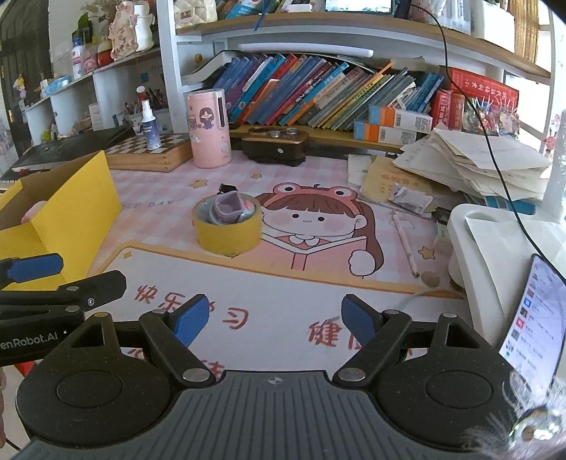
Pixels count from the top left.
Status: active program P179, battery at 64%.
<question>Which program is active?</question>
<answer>The active program is P179.</answer>
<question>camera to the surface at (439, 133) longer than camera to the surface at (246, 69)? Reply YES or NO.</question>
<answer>NO.</answer>
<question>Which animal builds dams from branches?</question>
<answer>The beaver</answer>
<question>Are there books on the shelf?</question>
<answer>Yes, there is a row of books on the shelf.</answer>
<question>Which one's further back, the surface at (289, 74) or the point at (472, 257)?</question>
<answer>surface at (289, 74)</answer>
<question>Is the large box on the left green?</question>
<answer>No, the large box on the left is yellow.</answer>
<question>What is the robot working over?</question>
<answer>A desk with a cartoon-print mat</answer>
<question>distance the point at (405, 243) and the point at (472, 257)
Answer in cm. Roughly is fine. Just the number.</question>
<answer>11</answer>
